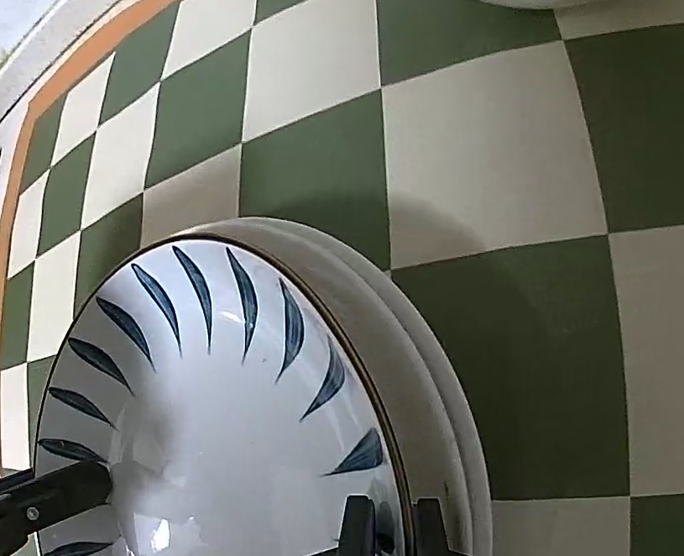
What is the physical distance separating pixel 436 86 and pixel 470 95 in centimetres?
1.5

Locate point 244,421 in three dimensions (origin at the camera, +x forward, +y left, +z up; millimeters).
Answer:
(155, 31, -43)

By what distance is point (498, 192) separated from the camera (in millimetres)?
161

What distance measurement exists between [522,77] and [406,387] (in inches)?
4.71

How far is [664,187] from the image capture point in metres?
0.132

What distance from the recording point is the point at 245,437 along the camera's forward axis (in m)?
0.154

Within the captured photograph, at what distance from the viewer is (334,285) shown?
12.3 cm

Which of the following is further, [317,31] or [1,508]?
[317,31]

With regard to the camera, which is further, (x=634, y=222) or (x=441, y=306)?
(x=441, y=306)

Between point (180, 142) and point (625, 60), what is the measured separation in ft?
0.697

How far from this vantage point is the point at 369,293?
4.80 inches

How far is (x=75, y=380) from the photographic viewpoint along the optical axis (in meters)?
0.182

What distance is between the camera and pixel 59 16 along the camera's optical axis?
0.393m

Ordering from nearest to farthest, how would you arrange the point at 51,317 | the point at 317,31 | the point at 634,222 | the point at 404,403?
the point at 404,403
the point at 634,222
the point at 317,31
the point at 51,317

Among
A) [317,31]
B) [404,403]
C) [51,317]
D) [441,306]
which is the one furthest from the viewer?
[51,317]

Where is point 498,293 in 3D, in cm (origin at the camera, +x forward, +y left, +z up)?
(15.3, -4.7, -0.4)

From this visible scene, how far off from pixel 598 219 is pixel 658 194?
0.021 meters

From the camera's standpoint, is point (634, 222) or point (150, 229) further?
point (150, 229)

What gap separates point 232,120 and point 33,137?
30.5cm

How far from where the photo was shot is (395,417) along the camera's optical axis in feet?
0.353

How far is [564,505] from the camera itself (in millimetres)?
127

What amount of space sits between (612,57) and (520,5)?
0.117 ft

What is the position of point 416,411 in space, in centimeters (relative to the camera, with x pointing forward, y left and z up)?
(10.9, -1.6, -2.9)
